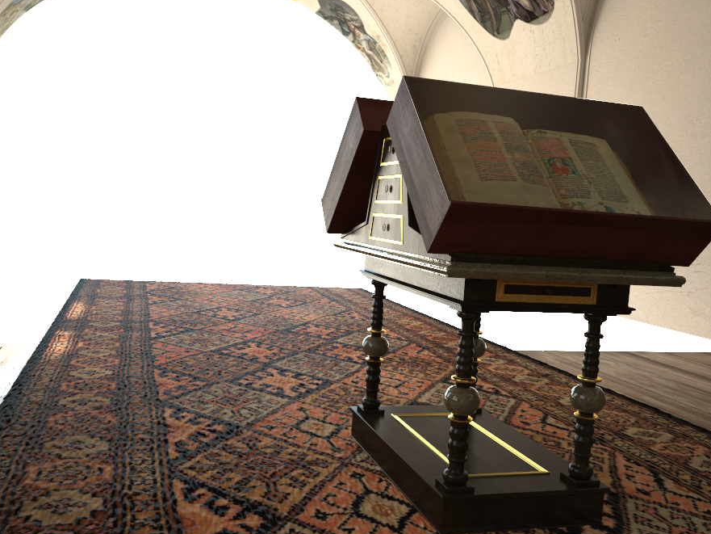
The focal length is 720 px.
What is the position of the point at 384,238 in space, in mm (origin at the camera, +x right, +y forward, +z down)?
(144, 3545, -140)

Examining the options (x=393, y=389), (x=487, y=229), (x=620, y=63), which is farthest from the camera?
(x=620, y=63)

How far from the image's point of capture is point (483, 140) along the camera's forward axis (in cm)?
293

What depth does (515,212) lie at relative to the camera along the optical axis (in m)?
2.69

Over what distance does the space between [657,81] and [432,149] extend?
9.15 meters

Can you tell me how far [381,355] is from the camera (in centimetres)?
415

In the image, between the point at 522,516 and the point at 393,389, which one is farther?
the point at 393,389

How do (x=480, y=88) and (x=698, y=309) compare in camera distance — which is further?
(x=698, y=309)

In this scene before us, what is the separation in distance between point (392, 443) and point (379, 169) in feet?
4.60

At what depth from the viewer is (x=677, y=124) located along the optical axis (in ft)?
33.5

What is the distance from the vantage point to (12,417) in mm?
4190

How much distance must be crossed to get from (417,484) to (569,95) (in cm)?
1071

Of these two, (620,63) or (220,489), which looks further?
(620,63)

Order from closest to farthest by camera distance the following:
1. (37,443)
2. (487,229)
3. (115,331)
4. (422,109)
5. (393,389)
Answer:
(487,229) < (422,109) < (37,443) < (393,389) < (115,331)

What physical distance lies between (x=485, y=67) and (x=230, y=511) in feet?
45.2

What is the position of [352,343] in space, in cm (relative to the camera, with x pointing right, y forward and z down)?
(-3, 727, 78)

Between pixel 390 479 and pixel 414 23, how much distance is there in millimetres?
16628

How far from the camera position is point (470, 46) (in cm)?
1662

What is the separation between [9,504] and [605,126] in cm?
310

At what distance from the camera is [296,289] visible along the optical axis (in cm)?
1161

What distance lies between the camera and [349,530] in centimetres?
303

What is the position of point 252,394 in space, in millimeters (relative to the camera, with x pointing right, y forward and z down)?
(-732, 5063, 903)

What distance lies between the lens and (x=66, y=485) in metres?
3.27
